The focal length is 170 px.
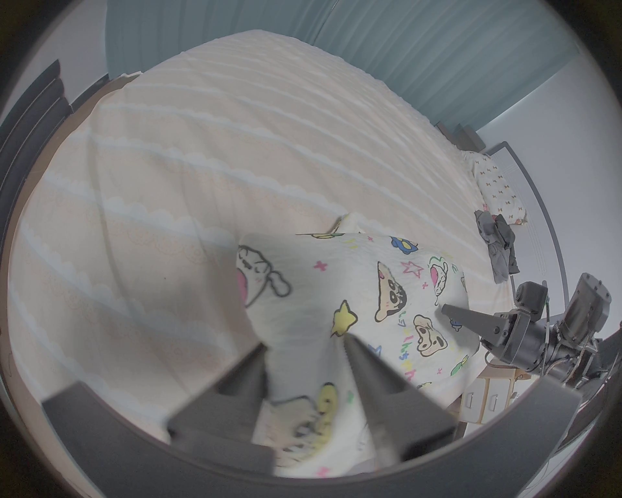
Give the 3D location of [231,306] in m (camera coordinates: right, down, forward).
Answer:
(-0.061, 0.045, 0.121)

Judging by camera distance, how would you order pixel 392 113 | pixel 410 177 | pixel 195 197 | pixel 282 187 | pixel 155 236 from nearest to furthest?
pixel 155 236
pixel 195 197
pixel 282 187
pixel 410 177
pixel 392 113

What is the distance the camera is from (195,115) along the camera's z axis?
158mm

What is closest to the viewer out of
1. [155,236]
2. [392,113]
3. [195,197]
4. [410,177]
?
[155,236]

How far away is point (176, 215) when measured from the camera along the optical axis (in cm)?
12.2

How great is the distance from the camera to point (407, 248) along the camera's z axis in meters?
0.196

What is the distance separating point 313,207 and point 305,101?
0.817ft

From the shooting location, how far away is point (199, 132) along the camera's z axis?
15.4 cm

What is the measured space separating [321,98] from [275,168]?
0.268 m

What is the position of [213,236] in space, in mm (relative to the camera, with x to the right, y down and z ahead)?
(-82, -10, 132)

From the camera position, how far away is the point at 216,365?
0.331 feet

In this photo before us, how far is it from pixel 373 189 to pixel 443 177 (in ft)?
1.449

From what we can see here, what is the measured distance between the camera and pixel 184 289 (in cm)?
11.0

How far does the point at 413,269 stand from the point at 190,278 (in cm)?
22.3

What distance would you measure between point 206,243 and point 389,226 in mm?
227

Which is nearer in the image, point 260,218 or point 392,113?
point 260,218

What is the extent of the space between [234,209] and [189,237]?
0.047 metres

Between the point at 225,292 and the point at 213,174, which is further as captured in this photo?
the point at 213,174

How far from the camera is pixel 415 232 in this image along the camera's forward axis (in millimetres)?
255

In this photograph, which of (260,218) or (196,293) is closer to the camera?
(196,293)

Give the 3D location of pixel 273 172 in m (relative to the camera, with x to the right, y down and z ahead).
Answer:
(-0.040, -0.086, 0.177)

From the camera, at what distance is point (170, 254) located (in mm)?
112

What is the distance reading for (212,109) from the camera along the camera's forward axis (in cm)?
17.1
